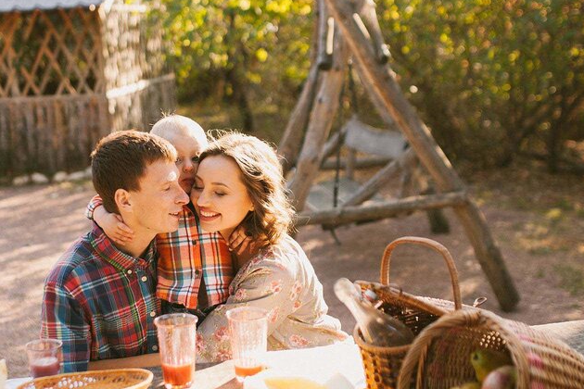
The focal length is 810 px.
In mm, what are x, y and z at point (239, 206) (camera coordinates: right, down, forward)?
(-181, 40, 2784)

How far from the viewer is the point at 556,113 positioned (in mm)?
9654

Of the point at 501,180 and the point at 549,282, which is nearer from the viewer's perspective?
the point at 549,282

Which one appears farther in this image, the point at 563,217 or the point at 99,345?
the point at 563,217

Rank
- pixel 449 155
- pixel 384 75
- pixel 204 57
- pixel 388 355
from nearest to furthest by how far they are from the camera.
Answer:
pixel 388 355 → pixel 384 75 → pixel 449 155 → pixel 204 57

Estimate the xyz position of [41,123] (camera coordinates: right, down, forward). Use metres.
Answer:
(-3.35, -0.95, 10.57)

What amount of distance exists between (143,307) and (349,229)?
490 cm

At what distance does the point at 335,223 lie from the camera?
18.0ft

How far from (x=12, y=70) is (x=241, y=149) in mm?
8538

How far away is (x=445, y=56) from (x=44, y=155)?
5280 mm

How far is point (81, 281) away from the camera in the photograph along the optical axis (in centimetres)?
256

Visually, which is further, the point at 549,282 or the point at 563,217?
the point at 563,217

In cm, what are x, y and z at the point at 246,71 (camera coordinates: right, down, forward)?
(-65, -174, 1143)

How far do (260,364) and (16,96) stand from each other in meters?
9.35

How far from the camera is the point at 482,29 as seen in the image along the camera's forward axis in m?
9.00

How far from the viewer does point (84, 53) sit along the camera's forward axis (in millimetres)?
10619

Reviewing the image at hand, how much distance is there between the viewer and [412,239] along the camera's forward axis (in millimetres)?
2084

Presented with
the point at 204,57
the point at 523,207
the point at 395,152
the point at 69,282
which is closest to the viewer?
the point at 69,282

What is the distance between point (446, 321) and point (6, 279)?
5.13m

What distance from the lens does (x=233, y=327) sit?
2.09 meters

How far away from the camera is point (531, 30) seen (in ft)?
27.6

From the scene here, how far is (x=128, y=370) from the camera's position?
2070 millimetres

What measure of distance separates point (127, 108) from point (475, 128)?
494cm
